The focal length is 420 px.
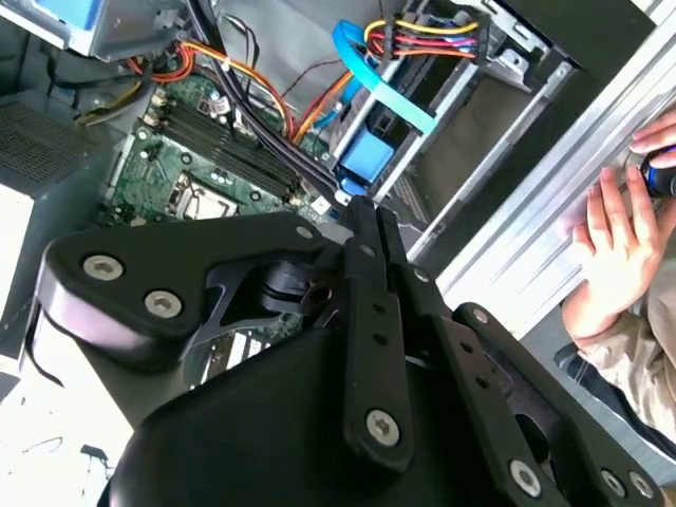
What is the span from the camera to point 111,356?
0.227 feet

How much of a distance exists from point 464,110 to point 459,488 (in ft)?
1.199

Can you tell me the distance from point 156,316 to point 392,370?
42mm

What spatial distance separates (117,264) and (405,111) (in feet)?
0.543

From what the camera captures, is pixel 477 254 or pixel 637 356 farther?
pixel 637 356

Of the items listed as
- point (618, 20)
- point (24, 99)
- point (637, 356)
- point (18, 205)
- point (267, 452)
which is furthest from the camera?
point (637, 356)

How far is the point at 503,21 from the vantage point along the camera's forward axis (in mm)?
217

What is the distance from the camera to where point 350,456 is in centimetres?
6.0

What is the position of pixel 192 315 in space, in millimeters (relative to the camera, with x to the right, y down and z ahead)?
(-25, 11, 73)

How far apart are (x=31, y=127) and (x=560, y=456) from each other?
0.405 meters

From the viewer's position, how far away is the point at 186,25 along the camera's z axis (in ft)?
1.082

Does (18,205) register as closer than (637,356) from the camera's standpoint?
Yes

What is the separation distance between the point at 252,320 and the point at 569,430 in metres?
0.077

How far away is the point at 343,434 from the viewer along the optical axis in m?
0.061

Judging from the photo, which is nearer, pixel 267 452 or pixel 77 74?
pixel 267 452

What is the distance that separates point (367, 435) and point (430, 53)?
0.220 m

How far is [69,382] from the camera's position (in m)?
0.071

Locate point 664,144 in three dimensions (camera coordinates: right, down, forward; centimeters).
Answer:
(31.3, -10.2, 39.4)

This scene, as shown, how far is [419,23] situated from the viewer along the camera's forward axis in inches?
9.65

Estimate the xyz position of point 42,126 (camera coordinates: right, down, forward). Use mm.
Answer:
(-242, -103, 341)

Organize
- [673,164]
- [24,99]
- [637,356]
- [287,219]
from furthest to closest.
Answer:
[637,356]
[673,164]
[24,99]
[287,219]

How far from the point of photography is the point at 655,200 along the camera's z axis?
1.468 ft

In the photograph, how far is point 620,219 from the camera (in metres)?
0.426
